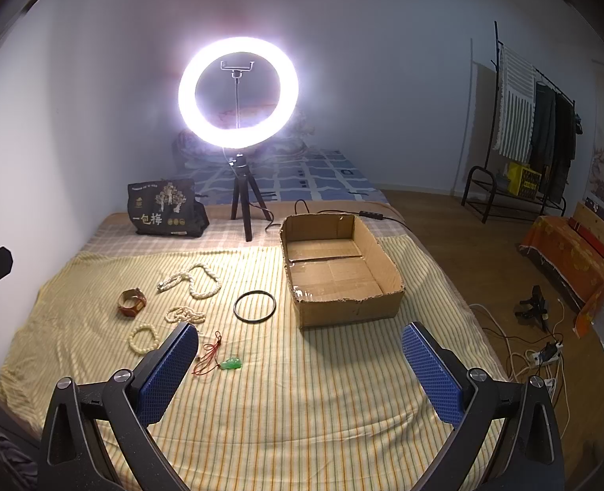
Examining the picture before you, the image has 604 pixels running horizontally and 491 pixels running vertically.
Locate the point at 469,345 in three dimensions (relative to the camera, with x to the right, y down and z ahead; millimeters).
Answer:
(276, 161, 304)

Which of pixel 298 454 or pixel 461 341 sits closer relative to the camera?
pixel 298 454

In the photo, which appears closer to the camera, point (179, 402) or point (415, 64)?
point (179, 402)

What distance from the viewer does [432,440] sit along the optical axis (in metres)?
0.188

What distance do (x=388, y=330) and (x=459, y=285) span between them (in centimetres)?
81.5

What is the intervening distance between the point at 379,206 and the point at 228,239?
1.588 feet

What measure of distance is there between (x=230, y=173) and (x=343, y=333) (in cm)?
98.6

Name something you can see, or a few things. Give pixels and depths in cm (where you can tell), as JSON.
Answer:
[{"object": "pendant", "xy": [230, 364], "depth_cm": 29.1}, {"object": "clothes rack", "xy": [542, 121]}, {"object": "empty cardboard box", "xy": [340, 267], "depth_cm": 46.8}]

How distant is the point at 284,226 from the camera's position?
0.498 m

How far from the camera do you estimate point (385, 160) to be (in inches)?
70.04

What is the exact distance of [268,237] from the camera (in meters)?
0.575

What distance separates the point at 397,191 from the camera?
6.191ft

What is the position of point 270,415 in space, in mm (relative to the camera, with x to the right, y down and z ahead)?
(-36, 199, 232)

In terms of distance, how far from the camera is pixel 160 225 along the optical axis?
21.91 inches

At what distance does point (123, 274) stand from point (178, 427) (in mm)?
372

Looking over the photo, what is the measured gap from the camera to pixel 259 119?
477 millimetres

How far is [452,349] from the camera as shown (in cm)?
30.0

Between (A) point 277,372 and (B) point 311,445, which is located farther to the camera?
(A) point 277,372
